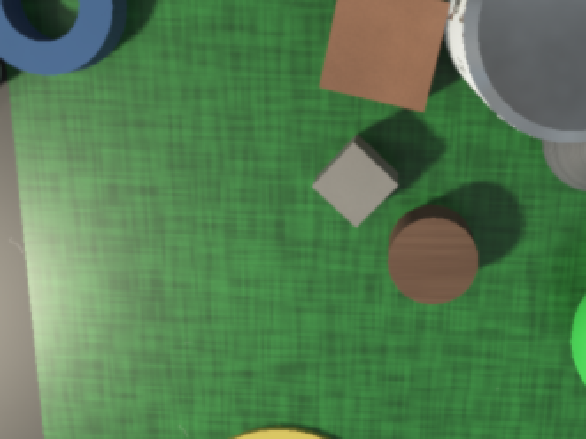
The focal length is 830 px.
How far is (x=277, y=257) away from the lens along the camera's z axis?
38.8 cm

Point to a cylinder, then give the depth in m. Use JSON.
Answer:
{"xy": [432, 255], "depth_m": 0.352}

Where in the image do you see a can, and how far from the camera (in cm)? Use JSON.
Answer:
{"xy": [572, 23], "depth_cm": 23.1}

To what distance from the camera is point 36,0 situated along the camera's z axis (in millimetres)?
373

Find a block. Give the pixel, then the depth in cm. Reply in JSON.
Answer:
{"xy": [356, 181], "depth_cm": 34.8}

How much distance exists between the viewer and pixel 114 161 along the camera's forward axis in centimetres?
38.6

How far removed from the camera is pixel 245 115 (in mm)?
373
